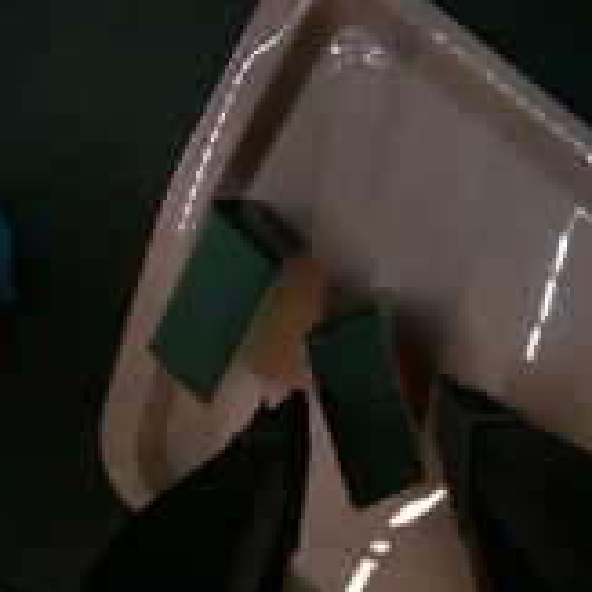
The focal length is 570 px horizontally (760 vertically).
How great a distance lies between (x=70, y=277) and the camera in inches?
8.01

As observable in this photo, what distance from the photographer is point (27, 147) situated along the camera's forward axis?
0.665ft

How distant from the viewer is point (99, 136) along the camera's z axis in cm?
19.7

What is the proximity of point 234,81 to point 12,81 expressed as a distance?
0.084 meters

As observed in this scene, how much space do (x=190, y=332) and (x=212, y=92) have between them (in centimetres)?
6.6

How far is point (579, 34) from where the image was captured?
161mm

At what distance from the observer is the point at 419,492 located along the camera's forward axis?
182mm

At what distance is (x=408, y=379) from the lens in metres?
0.159

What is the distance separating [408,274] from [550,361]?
0.049 meters

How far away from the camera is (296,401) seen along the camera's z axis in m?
0.136

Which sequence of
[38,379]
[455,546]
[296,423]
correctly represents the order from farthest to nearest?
[38,379] > [455,546] > [296,423]

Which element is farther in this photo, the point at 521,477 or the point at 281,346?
the point at 281,346

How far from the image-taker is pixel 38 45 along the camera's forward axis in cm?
19.9

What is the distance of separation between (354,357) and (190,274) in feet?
0.149

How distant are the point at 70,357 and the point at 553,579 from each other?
17.2 centimetres

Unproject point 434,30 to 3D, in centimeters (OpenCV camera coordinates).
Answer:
(3.9, -5.6, 16.0)

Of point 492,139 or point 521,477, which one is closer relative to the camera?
point 521,477

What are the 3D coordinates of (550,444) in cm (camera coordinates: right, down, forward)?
(4.6, 2.0, 9.9)

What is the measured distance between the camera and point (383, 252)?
0.178 m

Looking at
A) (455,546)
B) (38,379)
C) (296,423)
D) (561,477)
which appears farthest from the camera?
(38,379)

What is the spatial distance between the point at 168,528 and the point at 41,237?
0.472ft

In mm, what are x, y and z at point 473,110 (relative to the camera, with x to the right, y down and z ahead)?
(53, -41, 166)

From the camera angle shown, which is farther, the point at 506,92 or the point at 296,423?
the point at 506,92
